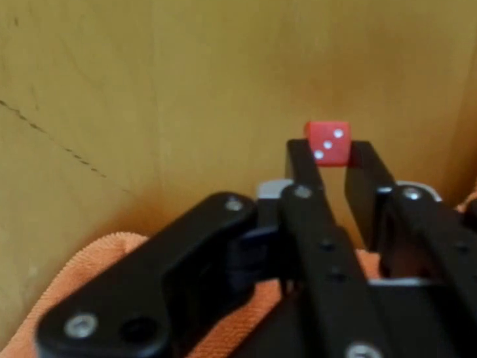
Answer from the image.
**Question:** At what distance from the camera does the red dice at pixel <329, 141> appear? (Unit: millimetres) Spell it out.
**Answer:** One hundred sixty-eight millimetres.

**Question:** will need to grip the red dice at pixel <329, 141>, how wide is it
(Unit: millimetres) Spell it out.
**Answer:** Fifteen millimetres.

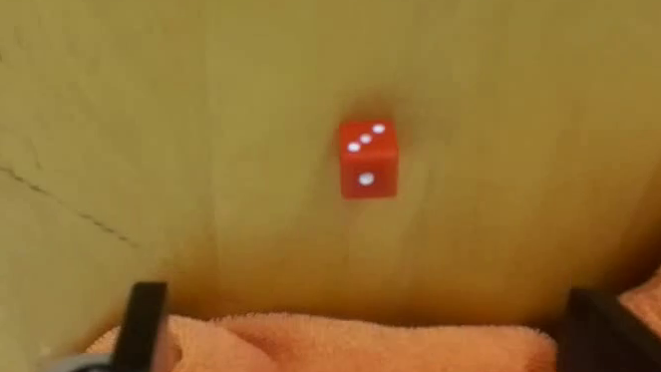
**Question:** At what distance from the camera does the small red dice at pixel <368, 160> appear? (Unit: millimetres) Spell it out.
**Answer:** One hundred ninety-six millimetres.

**Question:** will need to grip the small red dice at pixel <368, 160>, how wide is it
(Unit: millimetres) Spell it out.
**Answer:** Sixteen millimetres.

